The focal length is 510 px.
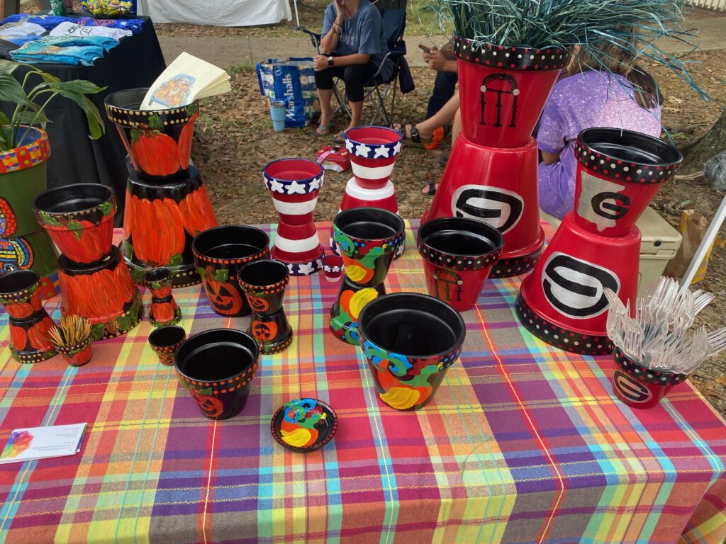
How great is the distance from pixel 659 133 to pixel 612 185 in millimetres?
1095

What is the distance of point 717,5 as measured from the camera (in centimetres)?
731

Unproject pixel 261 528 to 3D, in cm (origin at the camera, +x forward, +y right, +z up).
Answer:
(62, -12, -31)

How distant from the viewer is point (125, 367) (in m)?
0.82

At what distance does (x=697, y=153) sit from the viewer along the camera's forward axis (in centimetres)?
304

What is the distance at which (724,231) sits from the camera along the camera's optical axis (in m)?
2.57

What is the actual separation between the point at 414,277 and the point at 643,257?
0.78 m

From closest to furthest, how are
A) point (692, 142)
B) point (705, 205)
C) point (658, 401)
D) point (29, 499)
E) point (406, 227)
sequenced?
point (29, 499), point (658, 401), point (406, 227), point (705, 205), point (692, 142)

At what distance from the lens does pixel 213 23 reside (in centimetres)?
611

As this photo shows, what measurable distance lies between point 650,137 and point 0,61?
119 centimetres

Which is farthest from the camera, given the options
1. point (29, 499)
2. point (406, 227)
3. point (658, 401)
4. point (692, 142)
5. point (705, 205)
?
point (692, 142)

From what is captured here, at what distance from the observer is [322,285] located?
3.41 feet

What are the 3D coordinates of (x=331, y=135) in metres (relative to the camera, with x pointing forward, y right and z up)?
(3.56, -0.22, 0.95)

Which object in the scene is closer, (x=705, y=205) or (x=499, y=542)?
(x=499, y=542)

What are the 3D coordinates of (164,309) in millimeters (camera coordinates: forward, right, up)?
(896, -349, -65)

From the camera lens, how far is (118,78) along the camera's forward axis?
2385mm

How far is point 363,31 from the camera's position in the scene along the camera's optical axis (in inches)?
127

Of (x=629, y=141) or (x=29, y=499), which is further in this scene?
(x=629, y=141)

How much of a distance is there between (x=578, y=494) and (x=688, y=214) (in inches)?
61.0

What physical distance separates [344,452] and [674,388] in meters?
0.54

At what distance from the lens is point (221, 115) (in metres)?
3.84

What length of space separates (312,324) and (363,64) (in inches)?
109

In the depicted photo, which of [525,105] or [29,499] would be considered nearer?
[29,499]
